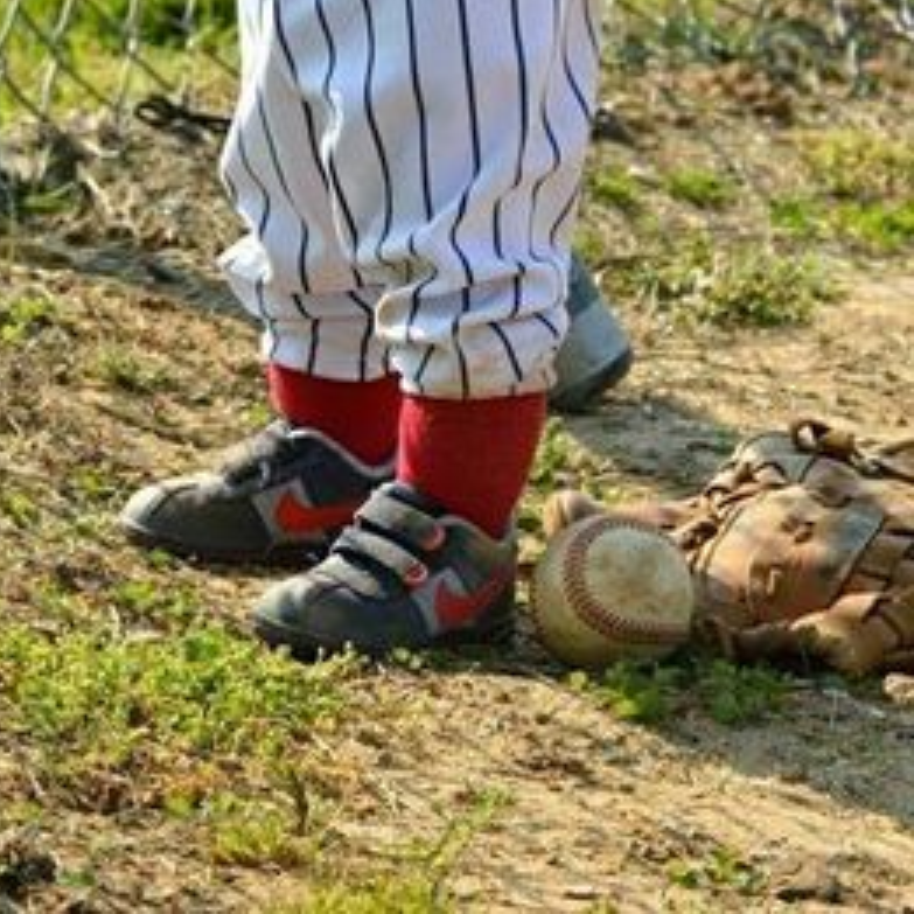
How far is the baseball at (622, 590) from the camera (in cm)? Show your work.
Edge pixels: (528, 592), (695, 592)
Real size ≈ 14.1 cm
Apparent size = 695 − 528 = 167 px
Focal length ≈ 7900 px
Depth = focal length × real size / apparent size = 7900 × 14.1 / 167 = 667.0 cm
